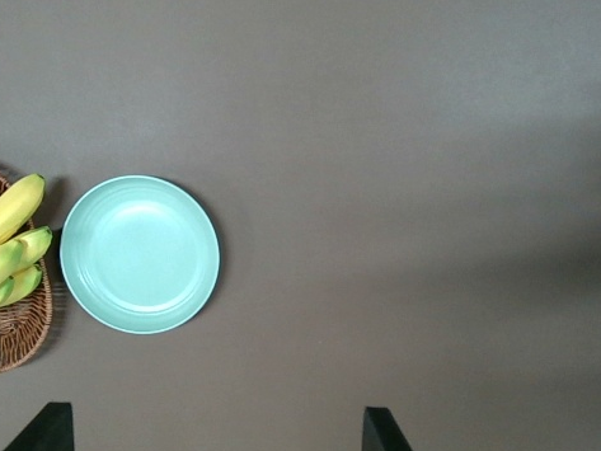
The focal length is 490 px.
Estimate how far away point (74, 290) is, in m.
0.61
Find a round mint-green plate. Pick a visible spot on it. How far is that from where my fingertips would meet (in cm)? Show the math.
Where the fingertips would meet: pixel (218, 434), depth ≈ 16.4 cm
Round mint-green plate: pixel (139, 252), depth ≈ 62.4 cm
Forward = object depth − fingertip depth = 62.4 − 16.4 = 46.0 cm
Right of the fingertips ≈ -12.9 cm
Down from the fingertips ≈ -5.7 cm
Distance = √(forward² + right² + down²) = √(46.0² + (-12.9)² + (-5.7)²) = 48.1 cm
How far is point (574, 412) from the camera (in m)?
0.64
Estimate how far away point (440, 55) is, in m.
0.57
